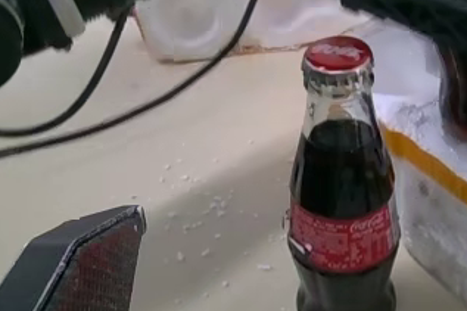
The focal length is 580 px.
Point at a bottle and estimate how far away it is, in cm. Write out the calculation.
Pixel: (345, 221)
Opposite edges: (292, 195), (392, 195)
Size in pixels = 392 - 292 = 100 px
Physical size ≈ 4.6 cm
Distance from the camera = focal length × physical size / size in pixels = 580 × 4.6 / 100 = 26.7 cm
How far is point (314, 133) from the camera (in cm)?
24.7
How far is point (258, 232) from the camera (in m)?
0.402
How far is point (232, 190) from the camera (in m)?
0.434
